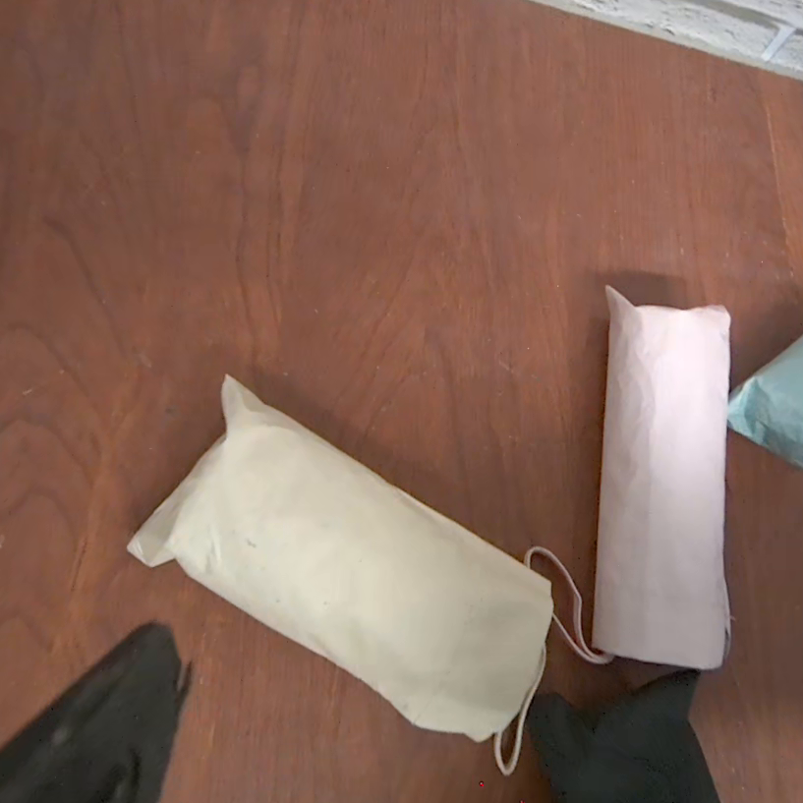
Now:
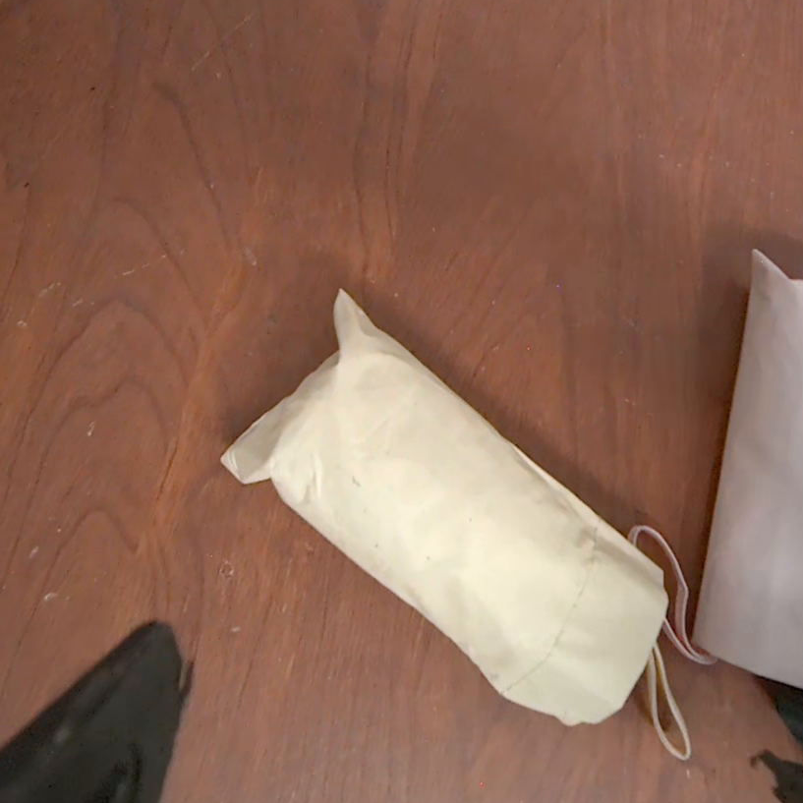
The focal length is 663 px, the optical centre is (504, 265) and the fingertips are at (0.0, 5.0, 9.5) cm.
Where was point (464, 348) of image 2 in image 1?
[354, 412]
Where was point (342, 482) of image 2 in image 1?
[239, 546]
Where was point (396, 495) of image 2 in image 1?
[290, 551]
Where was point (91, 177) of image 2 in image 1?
out of view
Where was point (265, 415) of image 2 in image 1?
[166, 500]
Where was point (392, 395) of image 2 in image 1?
[279, 461]
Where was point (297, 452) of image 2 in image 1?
[195, 527]
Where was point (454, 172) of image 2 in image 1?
[331, 257]
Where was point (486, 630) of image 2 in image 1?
[388, 663]
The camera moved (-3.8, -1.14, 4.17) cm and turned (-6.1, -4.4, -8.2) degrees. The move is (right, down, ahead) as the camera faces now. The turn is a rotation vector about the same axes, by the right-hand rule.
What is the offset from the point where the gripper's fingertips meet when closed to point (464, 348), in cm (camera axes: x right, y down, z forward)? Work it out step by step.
Match in image 1: (354, 412)
Lens distortion: small
Without the rotation = (354, 412) rotated by (6.1, 4.4, 8.2) degrees = (395, 319)
Shift in x = 395 - 464 = -69 px
Pixels from centre = 395 - 504 = -109 px
Depth = (focal length * move right - pixels from centre * move ahead) / shift = (663 * (-3.8) - (-109) * 4.17) / (-69) = (-2519.4 - (-454.53)) / (-69) = -2064.87 / (-69) = 29.9 cm
Right of the camera: about -1.8 cm
Down from the camera: about 3.5 cm
Offset = (right, down, depth) - fingertips = (-1.8, 3.5, 29.9) - (0.0, 5.0, 9.5) = (-1.8, -1.5, 20.4) cm
Between the fingers? no
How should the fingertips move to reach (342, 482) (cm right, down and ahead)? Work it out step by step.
Match in image 1: (239, 546)
Lens distortion: small
Without the rotation = (239, 546) rotated by (6.1, 4.4, 8.2) degrees = (274, 426)
Shift in x = 274 - 342 = -68 px
Pixels from centre = 274 - 504 = -230 px
Depth = (focal length * move right - pixels from centre * move ahead) / shift = (663 * (-3.8) - (-230) * 4.17) / (-68) = (-2519.4 - (-959.1)) / (-68) = -1560.3 / (-68) = 22.9 cm
Right of the camera: about -5.6 cm
Down from the camera: about 7.0 cm
Offset = (right, down, depth) - fingertips = (-5.6, 7.0, 22.9) - (0.0, 5.0, 9.5) = (-5.6, 2.0, 13.4) cm
Between the fingers? no
